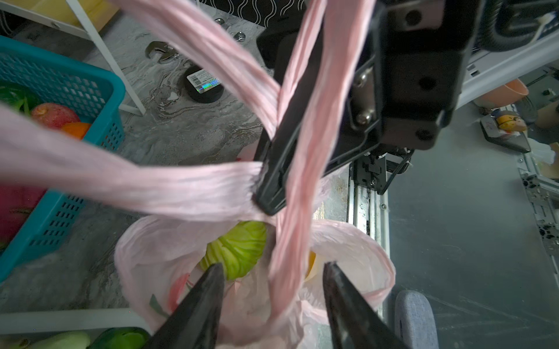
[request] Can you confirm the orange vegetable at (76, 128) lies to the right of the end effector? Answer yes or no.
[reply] No.
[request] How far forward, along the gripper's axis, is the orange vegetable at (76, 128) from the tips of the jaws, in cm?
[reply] 20.6 cm.
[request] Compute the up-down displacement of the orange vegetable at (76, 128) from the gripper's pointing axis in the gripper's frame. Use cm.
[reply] Up 0.5 cm.
